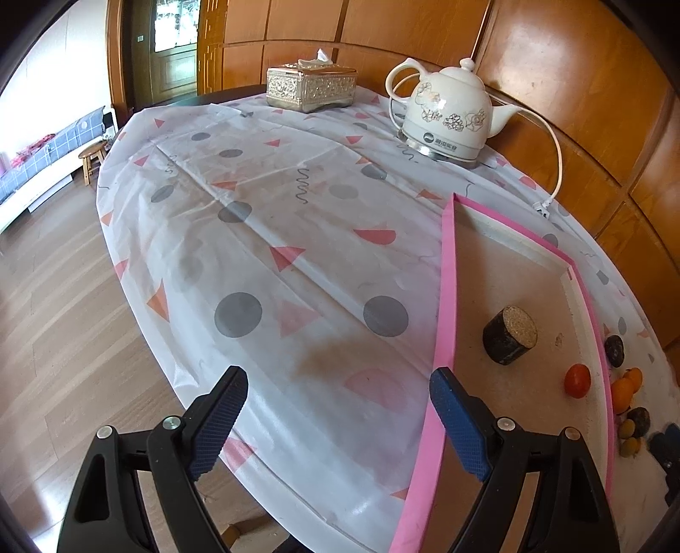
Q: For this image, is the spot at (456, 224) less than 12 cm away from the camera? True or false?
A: false
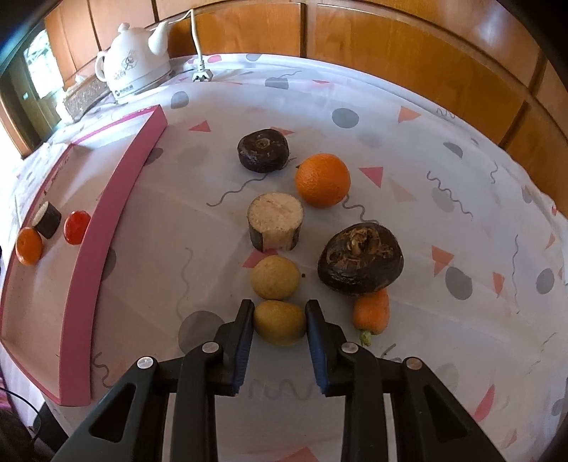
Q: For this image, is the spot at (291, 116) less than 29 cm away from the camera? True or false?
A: true
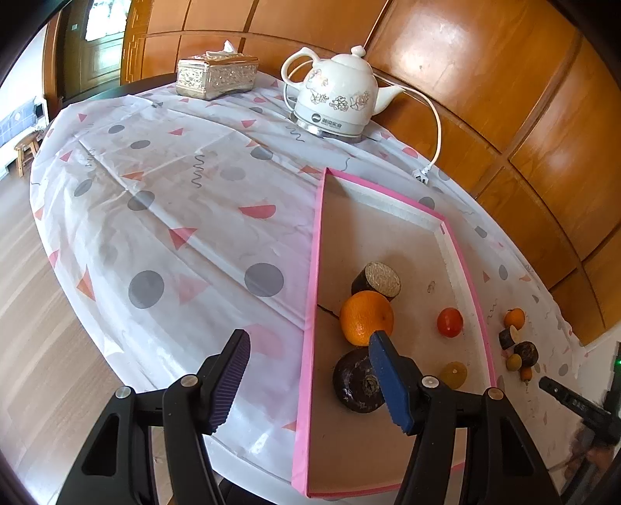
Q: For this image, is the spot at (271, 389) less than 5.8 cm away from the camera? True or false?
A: false
